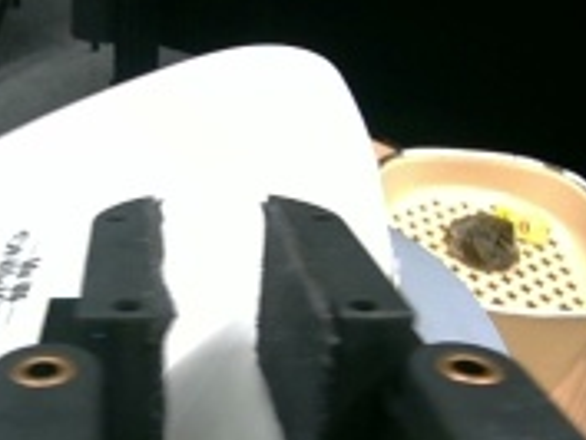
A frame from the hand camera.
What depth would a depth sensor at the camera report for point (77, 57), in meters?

2.12

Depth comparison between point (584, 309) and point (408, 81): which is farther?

point (408, 81)

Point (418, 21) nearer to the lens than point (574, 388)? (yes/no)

no

